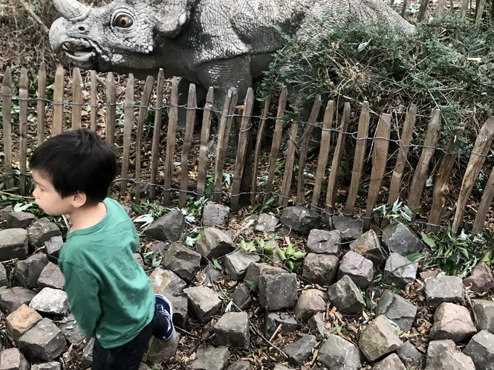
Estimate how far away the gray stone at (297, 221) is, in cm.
378.3
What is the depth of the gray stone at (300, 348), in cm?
314.5
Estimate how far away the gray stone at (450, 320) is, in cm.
310.5
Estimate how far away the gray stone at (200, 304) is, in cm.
331.2
